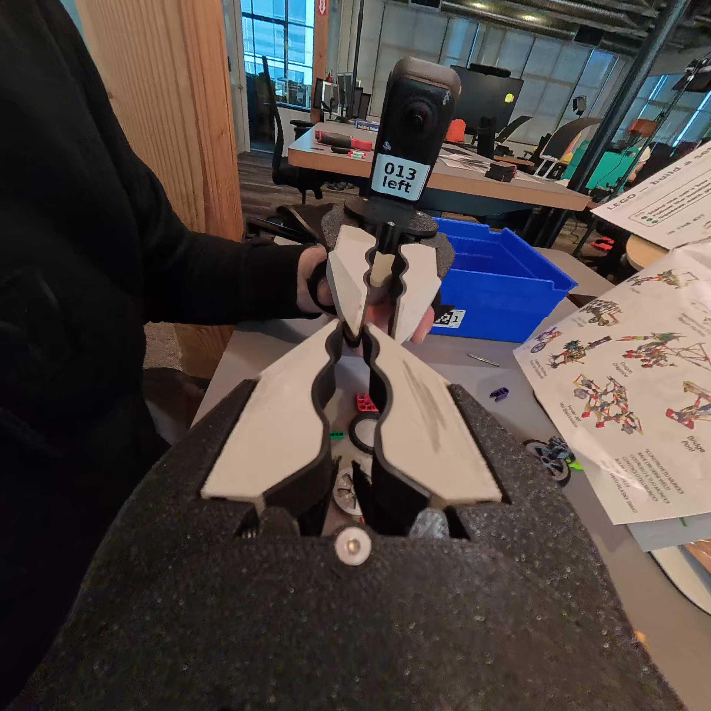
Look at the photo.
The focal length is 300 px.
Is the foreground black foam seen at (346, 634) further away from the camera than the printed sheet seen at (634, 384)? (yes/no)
No

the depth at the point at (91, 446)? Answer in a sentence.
In this image, the depth of the point at (91, 446) is roughly 20.5 cm.

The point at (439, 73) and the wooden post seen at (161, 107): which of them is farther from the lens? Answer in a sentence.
From the camera's viewpoint, the farther of the point at (439, 73) and the wooden post seen at (161, 107) is the wooden post seen at (161, 107).

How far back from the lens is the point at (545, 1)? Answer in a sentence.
The depth of the point at (545, 1) is 445.5 cm.

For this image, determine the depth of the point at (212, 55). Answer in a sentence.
Measured from the camera, the point at (212, 55) is 54.0 cm away.

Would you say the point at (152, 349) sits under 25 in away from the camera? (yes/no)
No

